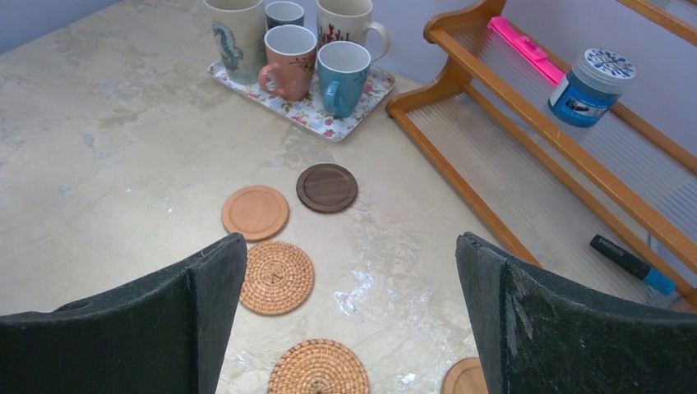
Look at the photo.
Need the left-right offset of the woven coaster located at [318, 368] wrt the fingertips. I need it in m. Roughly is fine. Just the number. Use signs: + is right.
-0.04
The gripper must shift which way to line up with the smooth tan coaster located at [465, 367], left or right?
right
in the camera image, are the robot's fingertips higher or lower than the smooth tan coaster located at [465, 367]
higher
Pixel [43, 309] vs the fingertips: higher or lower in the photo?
lower
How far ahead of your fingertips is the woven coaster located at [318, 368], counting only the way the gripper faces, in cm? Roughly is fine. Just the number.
2
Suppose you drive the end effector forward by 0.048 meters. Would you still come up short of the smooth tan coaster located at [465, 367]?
no
